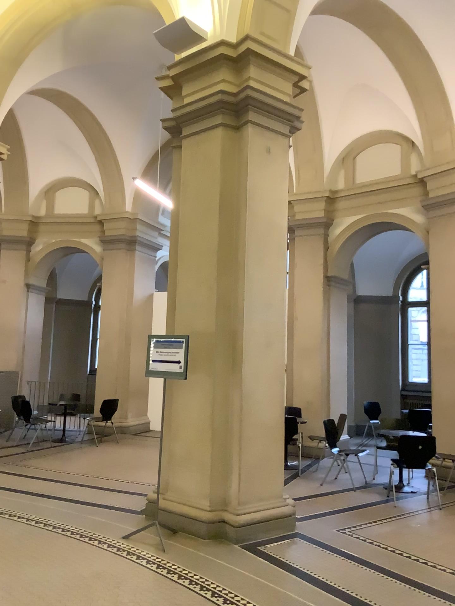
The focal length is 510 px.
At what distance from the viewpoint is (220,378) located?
15.8 ft

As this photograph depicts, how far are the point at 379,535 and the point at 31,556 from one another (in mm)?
3003

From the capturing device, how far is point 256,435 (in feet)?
15.9

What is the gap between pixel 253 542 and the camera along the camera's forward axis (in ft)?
14.2

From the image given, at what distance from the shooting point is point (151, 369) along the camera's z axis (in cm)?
468

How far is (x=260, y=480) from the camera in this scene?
190 inches

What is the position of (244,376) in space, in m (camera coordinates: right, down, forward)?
(0.15, 0.72, 4.82)

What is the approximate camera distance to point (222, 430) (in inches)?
187

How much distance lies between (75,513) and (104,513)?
0.89 ft

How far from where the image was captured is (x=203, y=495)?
4695mm

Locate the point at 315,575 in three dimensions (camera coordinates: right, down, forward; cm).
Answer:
(65, 205, 377)

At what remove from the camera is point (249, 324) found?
4.89 meters

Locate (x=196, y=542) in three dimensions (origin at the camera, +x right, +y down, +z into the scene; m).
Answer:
(-0.27, 2.06, 4.32)

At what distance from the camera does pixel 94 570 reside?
3730 millimetres
